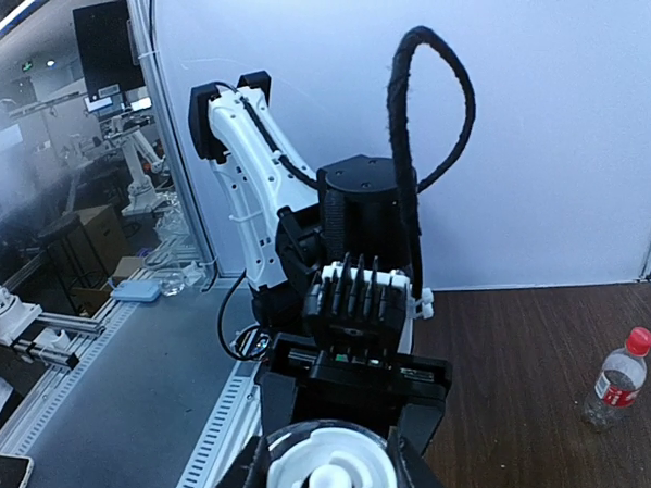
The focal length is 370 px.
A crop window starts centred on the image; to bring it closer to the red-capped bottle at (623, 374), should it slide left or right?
right
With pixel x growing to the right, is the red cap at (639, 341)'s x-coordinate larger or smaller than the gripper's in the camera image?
larger
